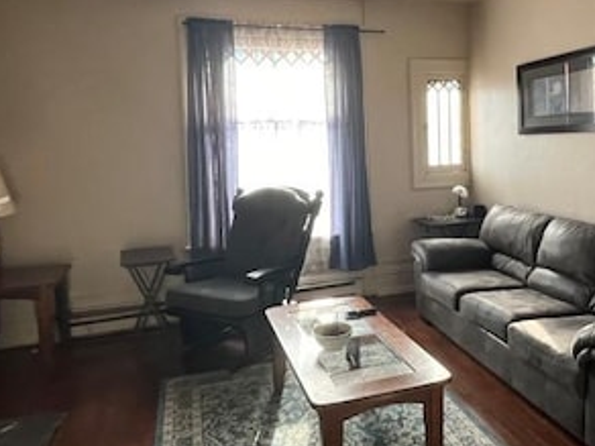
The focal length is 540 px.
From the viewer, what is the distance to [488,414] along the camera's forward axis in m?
2.68

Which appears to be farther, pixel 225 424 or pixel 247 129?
pixel 247 129

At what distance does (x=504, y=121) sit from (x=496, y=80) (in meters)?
0.36

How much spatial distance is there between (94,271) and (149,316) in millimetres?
502

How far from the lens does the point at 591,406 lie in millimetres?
2217

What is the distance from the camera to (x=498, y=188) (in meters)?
4.32

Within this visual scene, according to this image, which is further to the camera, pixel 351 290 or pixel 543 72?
pixel 351 290

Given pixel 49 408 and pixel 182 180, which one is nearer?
pixel 49 408

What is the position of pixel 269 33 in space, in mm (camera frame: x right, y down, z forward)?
(-185, -1479, 4161)

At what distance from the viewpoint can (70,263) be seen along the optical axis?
4.12 metres

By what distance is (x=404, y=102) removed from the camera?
4484mm

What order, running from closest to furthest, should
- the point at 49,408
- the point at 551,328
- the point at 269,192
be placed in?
1. the point at 551,328
2. the point at 49,408
3. the point at 269,192

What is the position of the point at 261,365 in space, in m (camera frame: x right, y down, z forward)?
(-0.18, 0.86, 3.51)

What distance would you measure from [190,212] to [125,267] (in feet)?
1.87

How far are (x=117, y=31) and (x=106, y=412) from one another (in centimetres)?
251

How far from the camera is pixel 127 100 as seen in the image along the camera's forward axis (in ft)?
13.4

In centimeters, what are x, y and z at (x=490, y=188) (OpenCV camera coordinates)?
(167, -30, 445)

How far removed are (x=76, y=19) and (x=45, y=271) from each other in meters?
1.72

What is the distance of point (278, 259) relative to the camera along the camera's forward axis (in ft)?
12.6

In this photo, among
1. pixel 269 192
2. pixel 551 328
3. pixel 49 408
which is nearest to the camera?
pixel 551 328

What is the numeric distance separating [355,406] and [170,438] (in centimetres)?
114

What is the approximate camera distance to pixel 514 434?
8.17 feet

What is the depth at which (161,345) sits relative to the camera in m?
3.99
